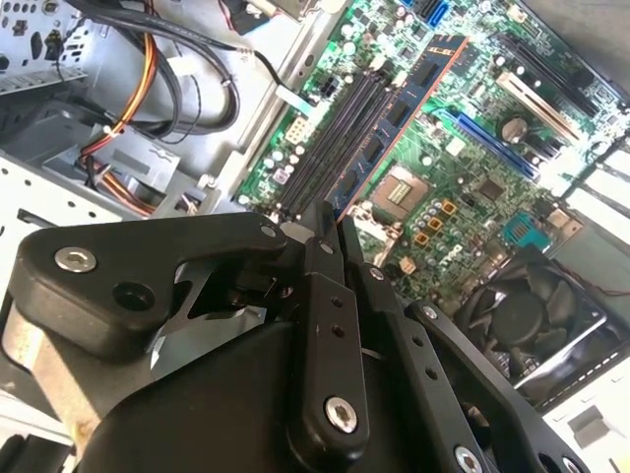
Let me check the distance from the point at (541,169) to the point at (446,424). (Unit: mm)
323
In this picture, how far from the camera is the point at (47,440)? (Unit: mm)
573
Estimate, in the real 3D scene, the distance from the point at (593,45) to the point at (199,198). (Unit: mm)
317
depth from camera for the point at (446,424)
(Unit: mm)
69
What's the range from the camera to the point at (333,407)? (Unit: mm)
62
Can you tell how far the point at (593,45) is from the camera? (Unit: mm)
264
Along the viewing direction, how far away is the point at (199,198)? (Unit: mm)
340
